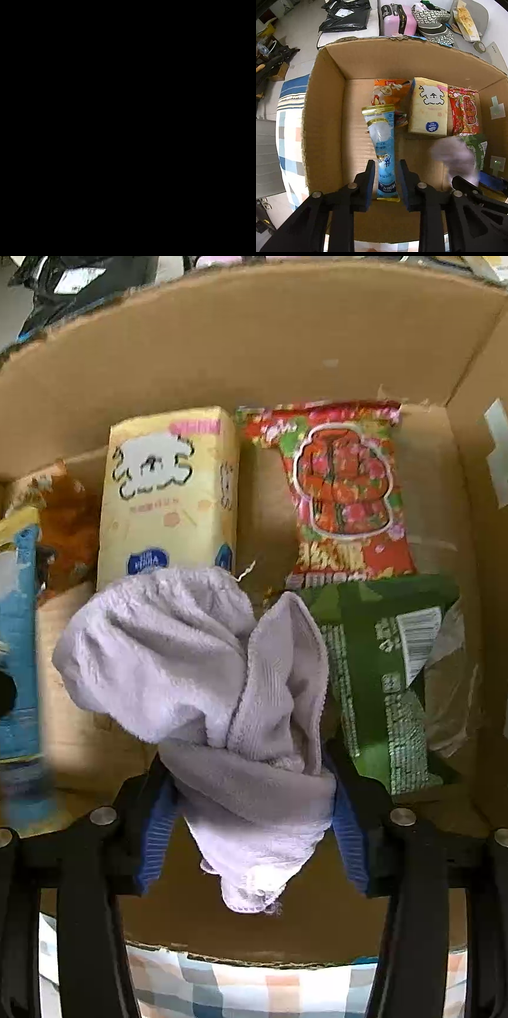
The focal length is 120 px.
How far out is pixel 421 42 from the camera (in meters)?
0.12

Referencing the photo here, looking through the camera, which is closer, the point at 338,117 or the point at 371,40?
the point at 371,40

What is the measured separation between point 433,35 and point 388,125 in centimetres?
84.5

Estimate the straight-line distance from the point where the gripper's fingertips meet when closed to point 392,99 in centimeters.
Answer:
9.1

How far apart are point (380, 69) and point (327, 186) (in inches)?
8.07

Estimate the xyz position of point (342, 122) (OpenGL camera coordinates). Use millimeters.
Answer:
(-75, 7, -215)

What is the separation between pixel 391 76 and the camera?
8.44 inches

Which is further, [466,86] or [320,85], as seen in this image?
[466,86]

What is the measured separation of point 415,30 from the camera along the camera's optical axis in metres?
0.64

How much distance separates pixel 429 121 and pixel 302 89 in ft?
0.91

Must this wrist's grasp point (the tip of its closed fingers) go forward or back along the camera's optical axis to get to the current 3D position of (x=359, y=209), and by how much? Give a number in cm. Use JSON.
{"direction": "back", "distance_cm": 6.8}

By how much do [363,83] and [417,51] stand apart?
12.2 cm

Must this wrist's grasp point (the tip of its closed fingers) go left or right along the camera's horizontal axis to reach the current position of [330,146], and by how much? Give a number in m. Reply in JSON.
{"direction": "left", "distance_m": 0.083}

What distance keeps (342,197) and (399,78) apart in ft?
0.71

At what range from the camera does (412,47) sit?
0.13 metres

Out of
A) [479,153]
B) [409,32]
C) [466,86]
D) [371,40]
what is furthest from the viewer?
[409,32]

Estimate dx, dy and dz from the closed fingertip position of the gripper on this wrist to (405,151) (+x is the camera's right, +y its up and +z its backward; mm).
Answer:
(39, -7, -83)

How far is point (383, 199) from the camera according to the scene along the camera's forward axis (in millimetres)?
186

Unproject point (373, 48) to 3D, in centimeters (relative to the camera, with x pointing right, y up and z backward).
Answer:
(-1.2, 10.5, -13.5)

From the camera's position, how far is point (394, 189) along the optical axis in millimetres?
177

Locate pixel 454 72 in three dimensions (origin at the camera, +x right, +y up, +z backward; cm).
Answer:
(13.2, 10.0, -17.3)

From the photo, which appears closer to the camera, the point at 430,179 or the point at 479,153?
the point at 479,153

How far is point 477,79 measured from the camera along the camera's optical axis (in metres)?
0.17

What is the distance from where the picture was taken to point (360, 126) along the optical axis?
215mm

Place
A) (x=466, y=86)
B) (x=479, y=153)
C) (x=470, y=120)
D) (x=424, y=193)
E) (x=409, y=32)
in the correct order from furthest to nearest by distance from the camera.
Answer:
(x=409, y=32) → (x=466, y=86) → (x=470, y=120) → (x=479, y=153) → (x=424, y=193)

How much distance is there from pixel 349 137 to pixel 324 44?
75.1 cm

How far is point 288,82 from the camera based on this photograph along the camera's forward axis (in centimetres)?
24.1
